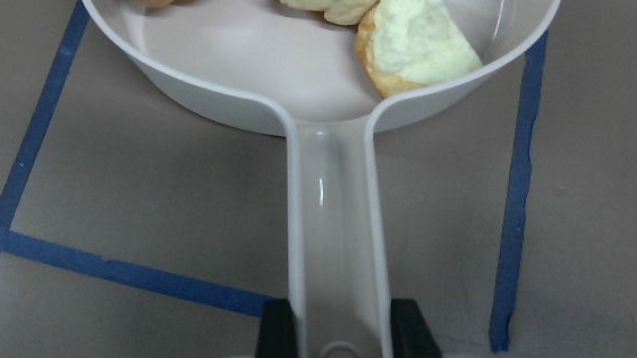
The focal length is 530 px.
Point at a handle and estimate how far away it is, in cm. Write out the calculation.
Position in the image: (338, 272)
Endpoints: (290, 273), (386, 266)
Size in the image = sqrt((386 - 290)^2 + (273 - 266)^2) = 96 px
Physical size ≈ 2.5 cm
Depth = focal length * physical size / size in the image = 530 * 2.5 / 96 = 13.8 cm
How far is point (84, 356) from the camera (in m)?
0.232
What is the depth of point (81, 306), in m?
0.238
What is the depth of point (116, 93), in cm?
26.9
